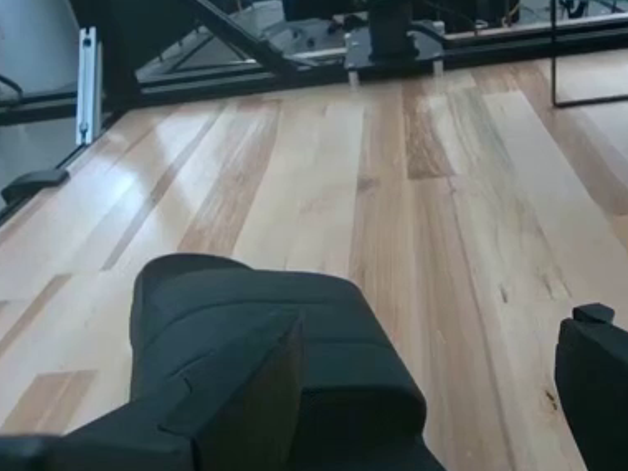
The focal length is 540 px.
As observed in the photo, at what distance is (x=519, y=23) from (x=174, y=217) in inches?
22.21

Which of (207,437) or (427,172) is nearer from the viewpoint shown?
(207,437)

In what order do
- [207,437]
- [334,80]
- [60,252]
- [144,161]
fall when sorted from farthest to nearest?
[334,80] → [144,161] → [60,252] → [207,437]

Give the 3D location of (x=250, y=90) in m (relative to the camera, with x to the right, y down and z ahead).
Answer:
(-0.082, -0.192, 0.723)

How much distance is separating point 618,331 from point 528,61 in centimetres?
64.6

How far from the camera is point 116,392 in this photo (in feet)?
0.994

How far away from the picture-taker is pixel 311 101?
2.158 ft

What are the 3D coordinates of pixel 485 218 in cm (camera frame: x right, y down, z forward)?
(12.4, -1.2, 37.8)

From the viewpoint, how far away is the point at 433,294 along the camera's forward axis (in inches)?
12.57

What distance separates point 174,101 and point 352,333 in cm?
62.3

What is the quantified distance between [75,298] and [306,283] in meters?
0.236

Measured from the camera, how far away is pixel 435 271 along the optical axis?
13.28 inches

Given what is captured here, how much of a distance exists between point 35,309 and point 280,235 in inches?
6.79

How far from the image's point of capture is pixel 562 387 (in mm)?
94

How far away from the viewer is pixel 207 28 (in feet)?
2.260

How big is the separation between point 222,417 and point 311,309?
13.6 cm

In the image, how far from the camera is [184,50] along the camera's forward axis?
0.762 metres

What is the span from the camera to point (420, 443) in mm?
185

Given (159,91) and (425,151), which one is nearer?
(425,151)

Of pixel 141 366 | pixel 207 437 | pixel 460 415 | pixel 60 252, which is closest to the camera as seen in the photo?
pixel 207 437

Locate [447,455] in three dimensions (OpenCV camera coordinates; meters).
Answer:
(0.058, 0.096, 0.229)

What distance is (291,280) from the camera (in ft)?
0.717

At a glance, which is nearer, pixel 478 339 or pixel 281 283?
pixel 281 283
